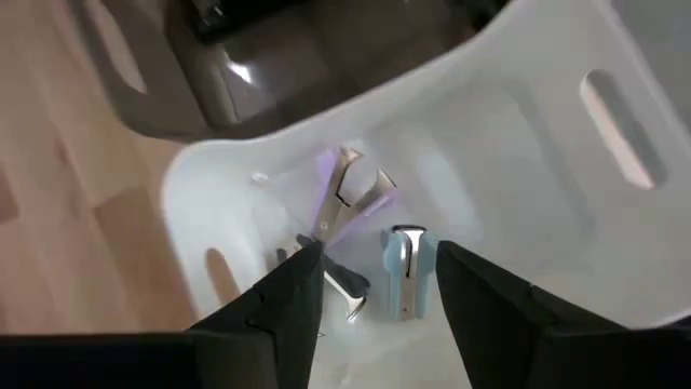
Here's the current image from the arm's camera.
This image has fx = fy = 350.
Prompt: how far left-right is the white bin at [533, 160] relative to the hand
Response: Right: 9.8cm

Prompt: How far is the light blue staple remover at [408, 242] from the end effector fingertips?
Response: 7.7cm

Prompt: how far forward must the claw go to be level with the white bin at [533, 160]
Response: 10.6cm

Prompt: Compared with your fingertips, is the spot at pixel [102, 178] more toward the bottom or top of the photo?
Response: Top

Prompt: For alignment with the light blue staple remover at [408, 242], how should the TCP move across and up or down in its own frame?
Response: Right: 1.9cm, down: 3.2cm

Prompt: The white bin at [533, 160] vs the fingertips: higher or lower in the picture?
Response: Higher

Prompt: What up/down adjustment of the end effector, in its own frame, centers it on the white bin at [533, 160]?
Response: Up: 0.2cm

